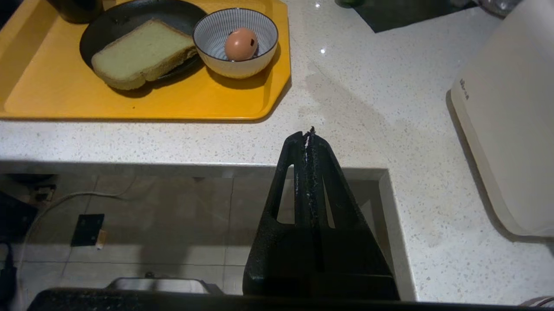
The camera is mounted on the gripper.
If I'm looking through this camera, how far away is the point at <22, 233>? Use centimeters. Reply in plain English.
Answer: The point at <22, 233> lies at roughly 109.5 centimeters from the camera.
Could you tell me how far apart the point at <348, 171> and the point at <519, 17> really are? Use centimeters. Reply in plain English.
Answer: The 3D distance between the point at <348, 171> and the point at <519, 17> comes to 24.1 centimeters.
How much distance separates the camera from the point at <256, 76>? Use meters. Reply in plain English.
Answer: The camera sees the point at <256, 76> at a depth of 0.408 meters.
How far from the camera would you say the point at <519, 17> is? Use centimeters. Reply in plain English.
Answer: From the viewpoint of this photo, the point at <519, 17> is 29.5 centimeters away.
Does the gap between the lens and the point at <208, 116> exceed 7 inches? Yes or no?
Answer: Yes.
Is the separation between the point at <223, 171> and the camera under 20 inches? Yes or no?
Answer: Yes.
